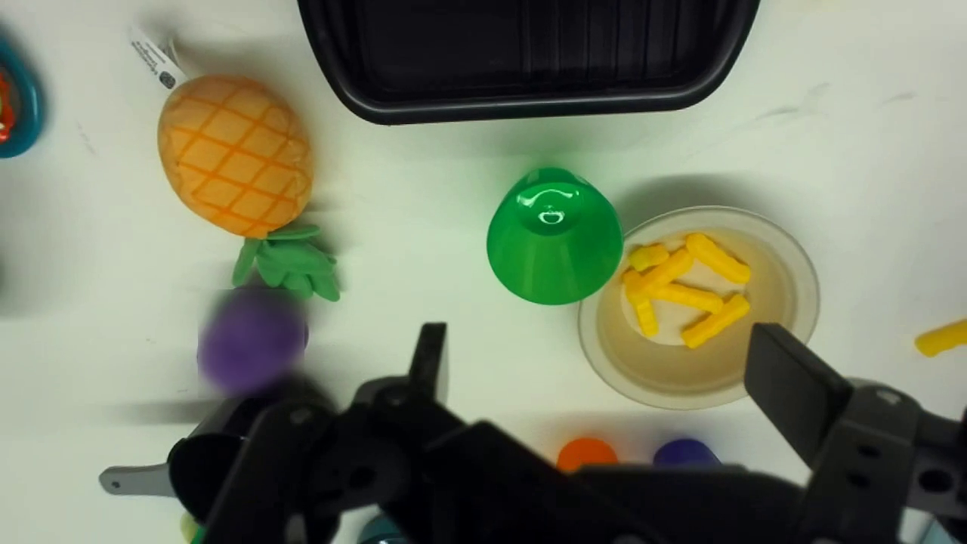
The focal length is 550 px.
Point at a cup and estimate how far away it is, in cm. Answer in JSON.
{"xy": [554, 246], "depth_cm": 33.4}
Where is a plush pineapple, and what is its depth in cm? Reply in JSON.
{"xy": [236, 156], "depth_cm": 31.7}
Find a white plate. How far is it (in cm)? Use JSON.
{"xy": [694, 394], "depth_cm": 41.8}
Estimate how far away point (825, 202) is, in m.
0.37
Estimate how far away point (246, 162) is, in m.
0.32
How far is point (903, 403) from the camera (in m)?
0.11
